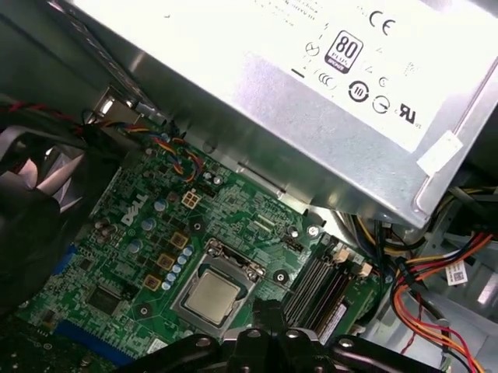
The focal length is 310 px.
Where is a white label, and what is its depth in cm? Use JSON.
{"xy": [447, 147], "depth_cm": 9.9}
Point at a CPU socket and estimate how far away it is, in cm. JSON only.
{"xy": [210, 301], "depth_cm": 22.9}
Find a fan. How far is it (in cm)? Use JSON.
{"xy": [54, 179], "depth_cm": 15.5}
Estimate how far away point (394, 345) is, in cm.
26.0
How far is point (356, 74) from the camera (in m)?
0.096
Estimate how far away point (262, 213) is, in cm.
23.8
